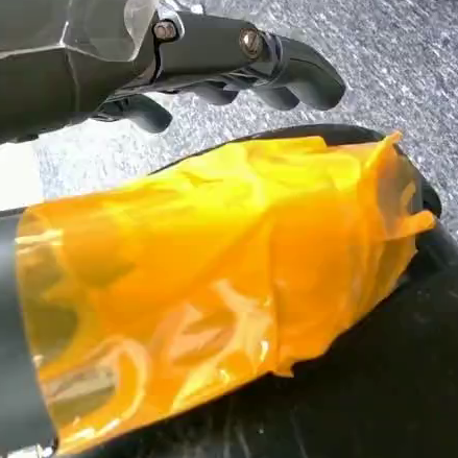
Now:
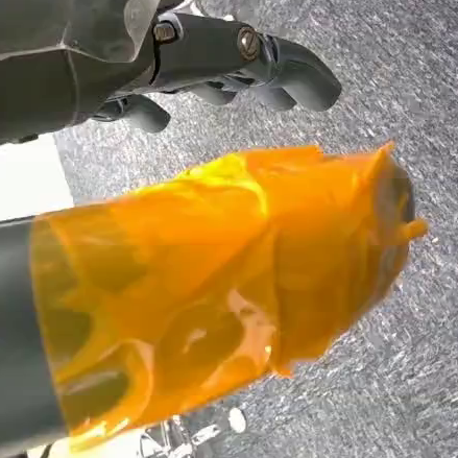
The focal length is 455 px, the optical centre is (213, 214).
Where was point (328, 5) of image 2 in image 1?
[283, 2]
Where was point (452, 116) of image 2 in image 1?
[376, 104]
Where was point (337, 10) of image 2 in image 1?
[291, 7]
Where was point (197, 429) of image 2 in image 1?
hidden
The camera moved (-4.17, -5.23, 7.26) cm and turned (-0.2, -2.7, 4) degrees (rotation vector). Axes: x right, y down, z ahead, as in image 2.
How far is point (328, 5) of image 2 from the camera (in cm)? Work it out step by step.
Match in image 1: (283, 2)
Lens distortion: small
Without the rotation = (283, 2) rotated by (0.2, 2.7, -4) degrees = (290, -7)
Parallax in x = 290 - 328 = -38 px
Pixels from centre = 290 - 213 = 77 px
Depth = (focal length × move right - pixels from centre × move ahead) / parallax = (455 × (-4.17) - 77 × 7.26) / (-38) = (-1897.35 - 559.02) / (-38) = -2456.37 / (-38) = 64.6 cm
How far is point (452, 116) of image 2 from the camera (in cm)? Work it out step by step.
Match in image 1: (376, 104)
Lens distortion: small
Without the rotation = (376, 104) rotated by (0.2, 2.7, -4) degrees = (392, 88)
Parallax in x = 392 - 452 = -60 px
Pixels from centre = 392 - 213 = 179 px
Depth = (focal length × move right - pixels from centre × move ahead) / parallax = (455 × (-4.17) - 179 × 7.26) / (-60) = (-1897.35 - 1299.54) / (-60) = -3196.89 / (-60) = 53.3 cm
